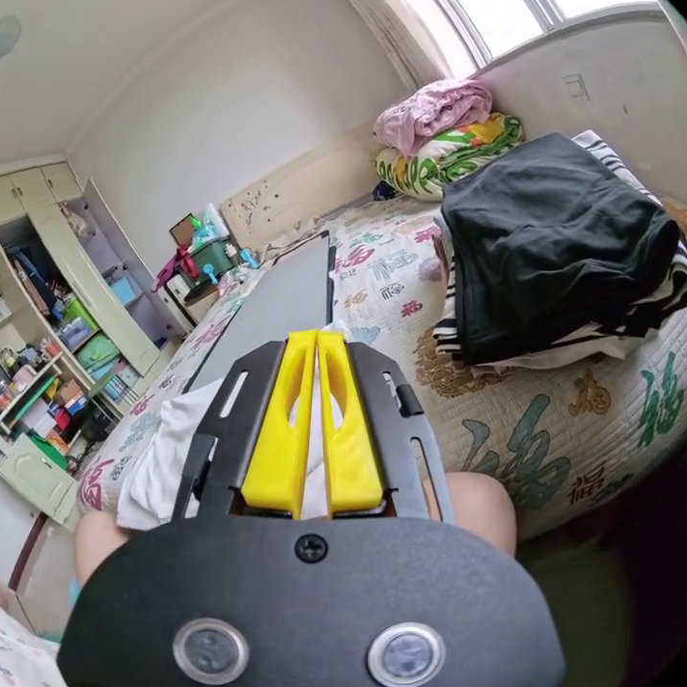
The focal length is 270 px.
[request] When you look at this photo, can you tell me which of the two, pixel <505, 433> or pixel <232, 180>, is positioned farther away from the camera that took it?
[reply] pixel <232, 180>
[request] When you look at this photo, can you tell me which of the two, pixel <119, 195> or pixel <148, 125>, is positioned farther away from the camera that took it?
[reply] pixel <119, 195>
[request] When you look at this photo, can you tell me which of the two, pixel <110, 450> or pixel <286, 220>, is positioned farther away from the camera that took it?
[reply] pixel <286, 220>
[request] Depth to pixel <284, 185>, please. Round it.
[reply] around 2.7 m
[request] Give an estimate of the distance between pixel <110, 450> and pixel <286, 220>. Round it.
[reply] around 2.8 m
